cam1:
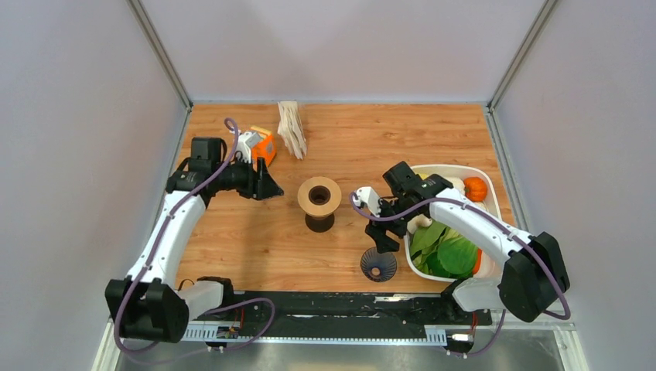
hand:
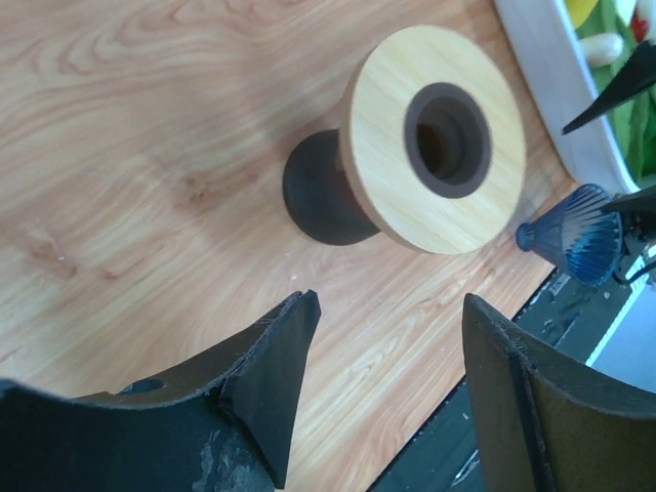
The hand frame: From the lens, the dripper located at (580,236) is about 435 millimeters away.
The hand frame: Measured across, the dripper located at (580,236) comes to 86 millimeters.
